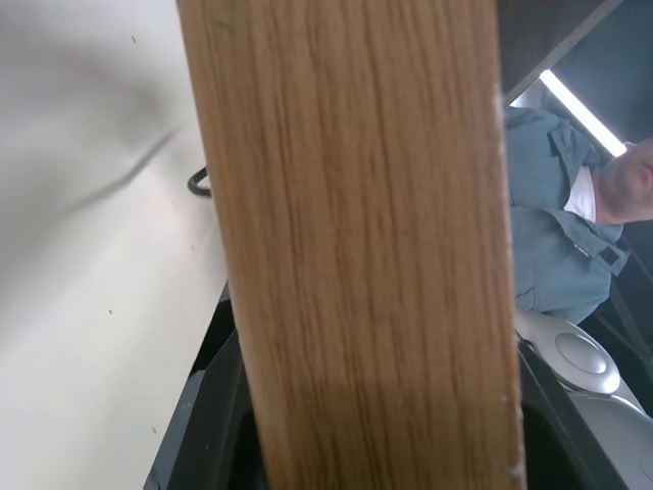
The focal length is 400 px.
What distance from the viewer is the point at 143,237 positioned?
0.843 feet

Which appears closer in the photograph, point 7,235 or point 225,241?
point 225,241

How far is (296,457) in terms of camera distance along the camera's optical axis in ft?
0.191

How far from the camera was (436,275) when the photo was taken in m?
0.055

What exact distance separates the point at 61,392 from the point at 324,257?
18.5cm

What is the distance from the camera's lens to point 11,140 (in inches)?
7.30

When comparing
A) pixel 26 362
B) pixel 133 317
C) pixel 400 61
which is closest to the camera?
pixel 400 61

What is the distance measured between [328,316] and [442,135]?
1.14 inches

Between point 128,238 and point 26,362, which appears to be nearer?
point 26,362

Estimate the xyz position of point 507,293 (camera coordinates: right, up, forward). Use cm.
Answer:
(2.5, -0.7, 5.5)

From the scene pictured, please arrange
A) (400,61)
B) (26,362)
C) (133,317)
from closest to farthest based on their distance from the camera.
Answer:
(400,61), (26,362), (133,317)

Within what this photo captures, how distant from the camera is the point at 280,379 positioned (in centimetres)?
5.7

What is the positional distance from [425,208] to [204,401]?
47mm

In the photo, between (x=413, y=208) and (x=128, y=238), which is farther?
(x=128, y=238)

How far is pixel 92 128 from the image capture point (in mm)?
238

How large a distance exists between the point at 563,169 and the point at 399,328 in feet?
3.155

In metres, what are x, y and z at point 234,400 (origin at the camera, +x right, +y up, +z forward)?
(-0.015, -0.025, 0.066)

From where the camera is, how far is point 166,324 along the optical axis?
26.0 cm

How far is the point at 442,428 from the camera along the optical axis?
0.057m

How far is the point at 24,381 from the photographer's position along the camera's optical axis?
16.5 centimetres

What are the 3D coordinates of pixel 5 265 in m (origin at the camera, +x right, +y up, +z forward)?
(-0.136, -0.008, 0.169)

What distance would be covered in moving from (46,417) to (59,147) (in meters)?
0.135

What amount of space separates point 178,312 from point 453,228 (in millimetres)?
252
